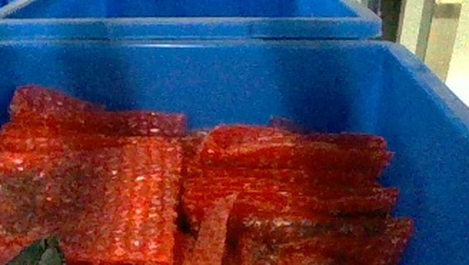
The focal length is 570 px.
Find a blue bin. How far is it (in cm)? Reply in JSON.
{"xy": [119, 3], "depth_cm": 91.5}
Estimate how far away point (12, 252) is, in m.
0.325
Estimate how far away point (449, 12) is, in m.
0.746
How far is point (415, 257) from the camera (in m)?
0.364
